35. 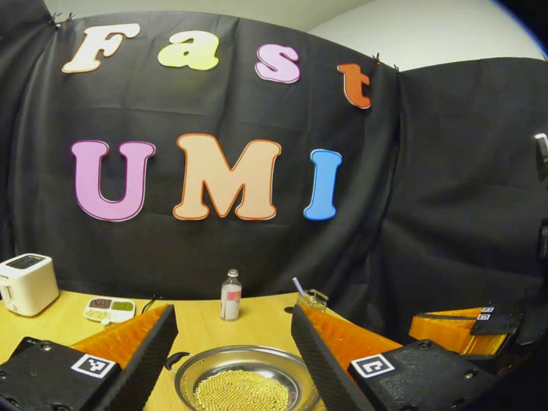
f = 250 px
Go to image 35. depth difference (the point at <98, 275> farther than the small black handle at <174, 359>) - 25.6 centimeters
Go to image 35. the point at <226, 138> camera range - 73.7 centimeters
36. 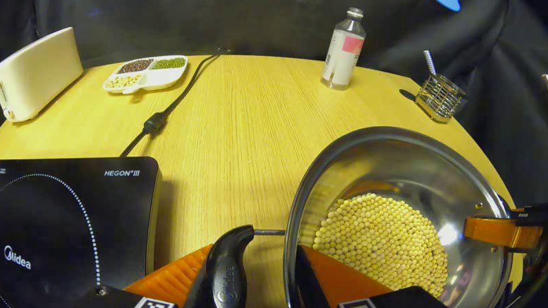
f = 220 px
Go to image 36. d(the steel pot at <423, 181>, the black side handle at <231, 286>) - 21.9 centimeters
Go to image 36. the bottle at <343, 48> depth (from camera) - 33.9 centimeters
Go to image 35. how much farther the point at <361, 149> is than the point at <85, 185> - 28.2 centimeters
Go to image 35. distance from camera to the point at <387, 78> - 90.2 centimeters
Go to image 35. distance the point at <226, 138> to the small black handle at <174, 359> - 72.7 centimeters
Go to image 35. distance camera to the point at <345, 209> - 93.2 centimeters
